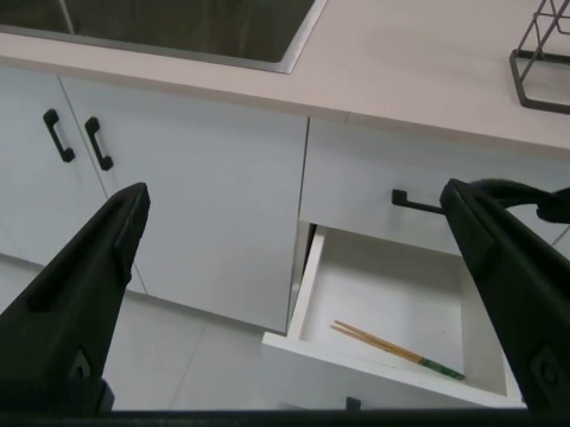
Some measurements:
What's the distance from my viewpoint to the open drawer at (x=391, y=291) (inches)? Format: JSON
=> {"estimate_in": 30.8}
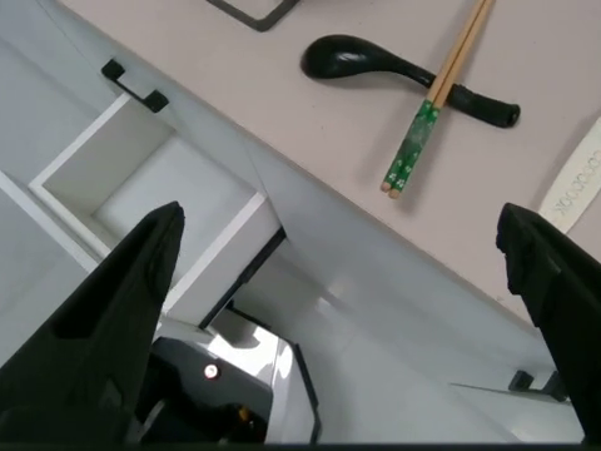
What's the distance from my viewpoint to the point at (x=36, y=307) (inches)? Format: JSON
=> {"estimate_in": 44.8}
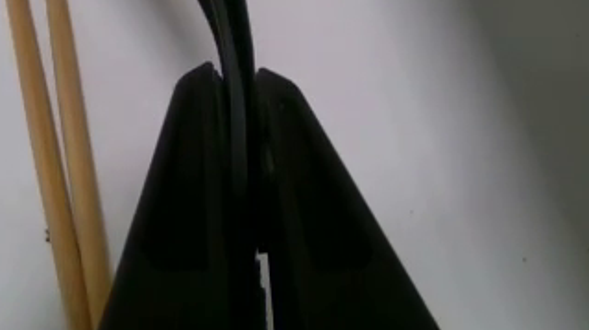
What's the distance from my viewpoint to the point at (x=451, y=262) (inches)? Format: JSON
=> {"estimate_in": 8.0}
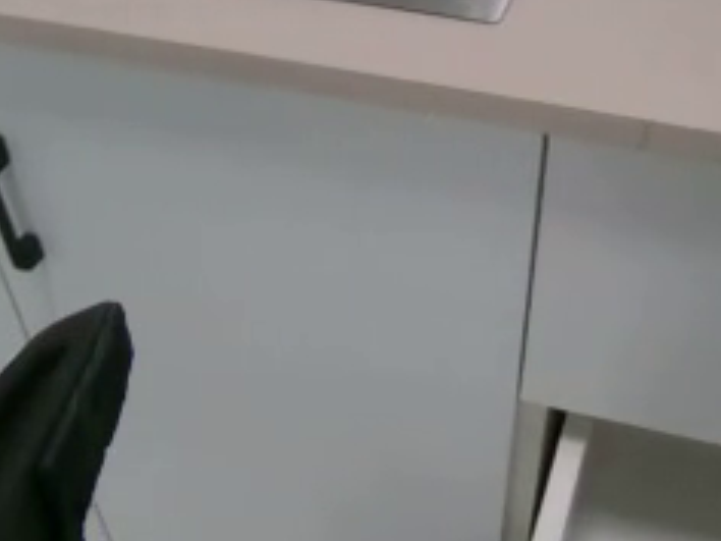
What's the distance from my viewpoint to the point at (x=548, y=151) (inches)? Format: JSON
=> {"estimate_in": 21.0}
